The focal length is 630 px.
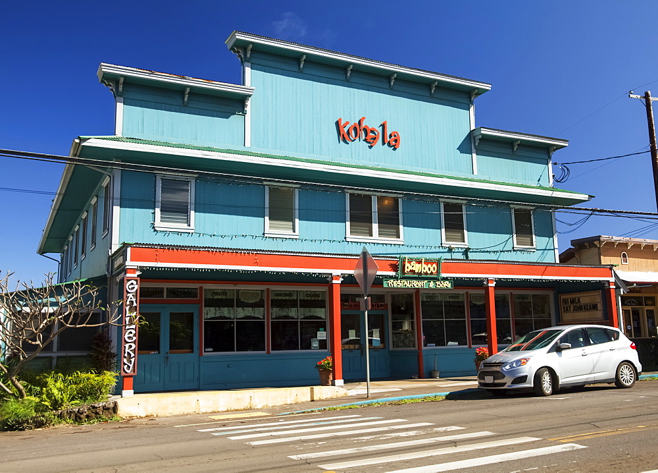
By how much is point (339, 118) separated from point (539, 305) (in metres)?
10.5

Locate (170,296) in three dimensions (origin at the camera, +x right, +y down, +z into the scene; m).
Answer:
(-4.56, 1.71, 18.08)

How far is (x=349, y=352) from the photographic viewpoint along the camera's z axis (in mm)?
20906

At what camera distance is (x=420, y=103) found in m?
23.1

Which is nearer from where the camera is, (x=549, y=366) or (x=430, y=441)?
(x=430, y=441)

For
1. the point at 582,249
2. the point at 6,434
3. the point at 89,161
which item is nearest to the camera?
the point at 6,434

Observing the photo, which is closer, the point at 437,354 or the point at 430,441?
the point at 430,441

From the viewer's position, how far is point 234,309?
18.9 metres

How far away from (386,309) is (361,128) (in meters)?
6.35

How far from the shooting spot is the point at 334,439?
32.3 ft

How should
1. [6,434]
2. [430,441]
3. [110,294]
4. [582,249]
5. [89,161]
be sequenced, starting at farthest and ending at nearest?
[582,249] → [110,294] → [89,161] → [6,434] → [430,441]

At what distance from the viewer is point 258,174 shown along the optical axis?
19094 millimetres

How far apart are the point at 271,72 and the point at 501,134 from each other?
356 inches

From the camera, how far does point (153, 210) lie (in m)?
17.6

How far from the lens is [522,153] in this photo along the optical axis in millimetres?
24609

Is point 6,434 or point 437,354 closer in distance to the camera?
point 6,434

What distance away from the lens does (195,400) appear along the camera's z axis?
1473cm

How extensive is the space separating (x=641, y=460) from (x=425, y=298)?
47.2ft

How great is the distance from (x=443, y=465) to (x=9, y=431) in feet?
30.4

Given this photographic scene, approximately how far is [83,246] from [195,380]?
8779 millimetres

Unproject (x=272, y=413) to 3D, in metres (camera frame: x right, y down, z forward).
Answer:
(-1.29, 4.01, 14.30)

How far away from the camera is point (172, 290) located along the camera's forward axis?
1812cm

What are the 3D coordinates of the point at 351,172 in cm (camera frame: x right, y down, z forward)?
(71, -199, 1972)
